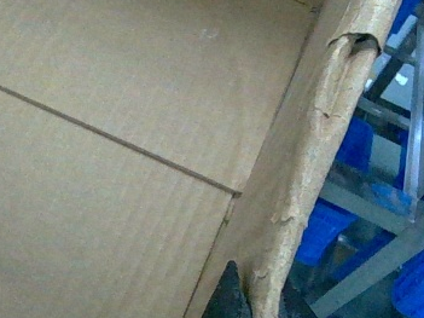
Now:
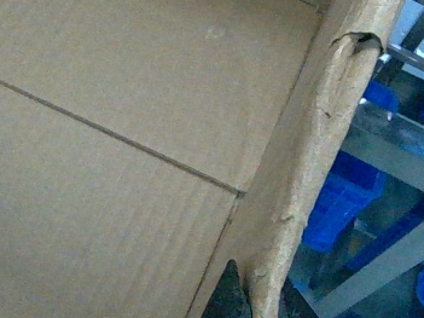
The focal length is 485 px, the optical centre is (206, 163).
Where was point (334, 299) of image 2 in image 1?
[322, 304]
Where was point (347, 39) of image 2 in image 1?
moved
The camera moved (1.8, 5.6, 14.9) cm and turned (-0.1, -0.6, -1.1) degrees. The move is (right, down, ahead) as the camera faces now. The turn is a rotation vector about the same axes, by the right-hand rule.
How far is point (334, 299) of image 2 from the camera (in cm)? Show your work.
Same point in image 1: (322, 304)
Lens distortion: small
With the camera's turn undone = (322, 304) rotated by (0.1, 0.6, 1.1) degrees = (325, 306)
Disparity in x = 325 - 334 = -9 px, too small to triangulate
Estimated depth ~ 71.5 cm
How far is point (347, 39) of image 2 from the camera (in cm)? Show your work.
Same point in image 1: it moved, so can't triangulate
Estimated depth ~ 10.3 cm
